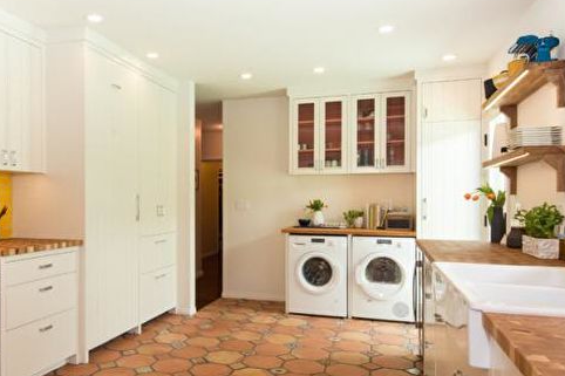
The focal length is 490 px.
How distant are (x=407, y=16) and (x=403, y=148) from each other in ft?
6.20

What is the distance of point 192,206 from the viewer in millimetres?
4858

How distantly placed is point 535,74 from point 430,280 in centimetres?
119

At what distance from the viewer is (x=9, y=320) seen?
2.61 metres

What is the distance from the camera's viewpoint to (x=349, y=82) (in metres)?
5.14

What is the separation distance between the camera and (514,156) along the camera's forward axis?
109 inches

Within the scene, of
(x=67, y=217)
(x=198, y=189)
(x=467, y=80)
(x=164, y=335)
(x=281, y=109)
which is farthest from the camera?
(x=198, y=189)

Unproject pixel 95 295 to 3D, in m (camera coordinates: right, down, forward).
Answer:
(-1.36, 0.79, 3.38)

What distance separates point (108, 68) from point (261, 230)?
2714 mm

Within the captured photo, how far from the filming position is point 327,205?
215 inches

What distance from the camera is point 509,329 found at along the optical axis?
1240mm

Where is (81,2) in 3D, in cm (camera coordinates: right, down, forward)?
(-123, -113, 285)

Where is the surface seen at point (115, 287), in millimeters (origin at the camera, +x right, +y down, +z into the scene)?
(-1304, 778, 3637)

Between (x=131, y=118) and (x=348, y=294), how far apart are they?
2616 mm

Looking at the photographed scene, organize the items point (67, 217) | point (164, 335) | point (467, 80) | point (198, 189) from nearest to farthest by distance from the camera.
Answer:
1. point (67, 217)
2. point (164, 335)
3. point (467, 80)
4. point (198, 189)

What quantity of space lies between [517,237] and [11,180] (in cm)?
337

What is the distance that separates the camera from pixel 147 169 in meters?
4.20

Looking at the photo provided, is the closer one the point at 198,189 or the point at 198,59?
the point at 198,59

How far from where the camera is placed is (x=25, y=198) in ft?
10.9

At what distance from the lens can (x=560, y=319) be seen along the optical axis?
135 cm

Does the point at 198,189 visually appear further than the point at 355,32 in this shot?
Yes

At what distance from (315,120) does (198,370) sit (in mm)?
2983

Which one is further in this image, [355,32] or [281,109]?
[281,109]
